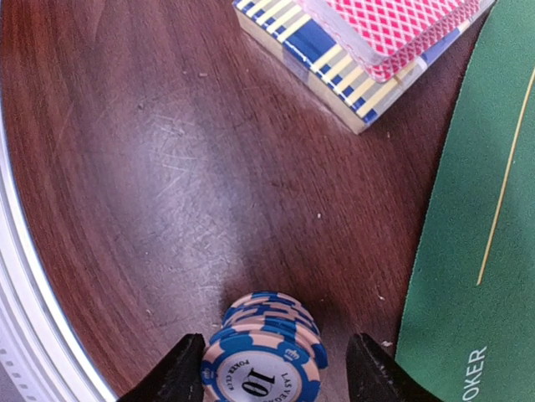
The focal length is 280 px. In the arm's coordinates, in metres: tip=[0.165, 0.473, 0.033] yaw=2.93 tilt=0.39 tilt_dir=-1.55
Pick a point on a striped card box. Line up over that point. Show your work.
Striped card box: at (279, 24)
Going straight down, the gripper lands at: (276, 351)
Offset right in the picture ≈ 0.004 m
Offset up in the picture ≈ 0.112 m
Picture right, in the arm's axes = (cos(yaw), sin(yaw)) = (cos(2.93), sin(2.93)) = (-0.978, 0.210)
Picture up, in the arm's axes = (-sin(yaw), cos(yaw)) = (-0.210, -0.978)
Move = offset right × picture right + offset up × picture up = 0.004 × (-0.978, 0.210) + 0.112 × (-0.210, -0.978) = (-0.027, -0.109) m
Goal = tip + move = (0.165, 0.473) + (-0.027, -0.109) = (0.138, 0.364) m
Length of the move = √((-0.027)² + (-0.109)²) = 0.112 m
Lined up before moving (within 0.02 m)? 0.112 ≥ 0.02, so no
